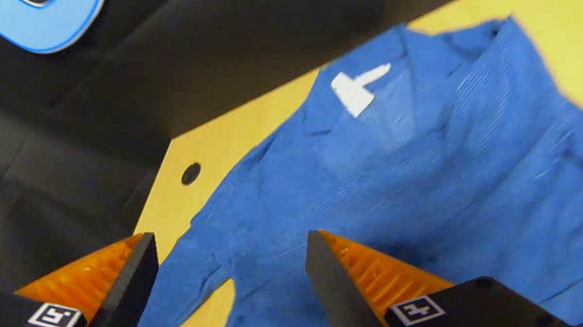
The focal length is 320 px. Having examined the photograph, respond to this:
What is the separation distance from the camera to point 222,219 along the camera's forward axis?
1.410 feet

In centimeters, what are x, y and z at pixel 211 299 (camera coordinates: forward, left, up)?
(37.7, 9.4, -21.2)

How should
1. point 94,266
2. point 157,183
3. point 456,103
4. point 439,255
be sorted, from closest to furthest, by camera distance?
point 94,266 → point 439,255 → point 456,103 → point 157,183

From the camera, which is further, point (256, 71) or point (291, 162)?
point (256, 71)

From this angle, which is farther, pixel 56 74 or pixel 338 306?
pixel 56 74

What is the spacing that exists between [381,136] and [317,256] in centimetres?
23.2

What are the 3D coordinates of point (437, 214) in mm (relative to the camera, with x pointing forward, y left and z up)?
(251, -129, -55)

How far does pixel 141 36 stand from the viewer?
1.332 ft

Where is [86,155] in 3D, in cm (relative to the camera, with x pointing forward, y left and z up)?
(64.4, 49.2, 0.3)

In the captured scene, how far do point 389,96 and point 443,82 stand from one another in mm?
72

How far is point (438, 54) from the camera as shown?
0.34 m

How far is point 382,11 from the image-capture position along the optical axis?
15.21 inches

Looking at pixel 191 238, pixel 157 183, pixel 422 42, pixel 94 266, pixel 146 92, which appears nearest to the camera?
pixel 94 266

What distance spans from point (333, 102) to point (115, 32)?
14.13 inches

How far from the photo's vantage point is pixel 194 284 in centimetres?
40.1

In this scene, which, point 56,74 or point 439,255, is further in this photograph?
point 56,74

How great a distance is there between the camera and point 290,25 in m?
0.41

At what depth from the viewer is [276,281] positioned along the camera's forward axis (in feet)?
1.04

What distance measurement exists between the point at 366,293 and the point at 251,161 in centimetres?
37.1

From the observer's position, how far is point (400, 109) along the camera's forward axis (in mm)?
346

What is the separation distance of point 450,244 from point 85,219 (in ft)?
2.93

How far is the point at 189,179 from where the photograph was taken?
1.839 feet

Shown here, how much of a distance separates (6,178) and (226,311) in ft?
2.24
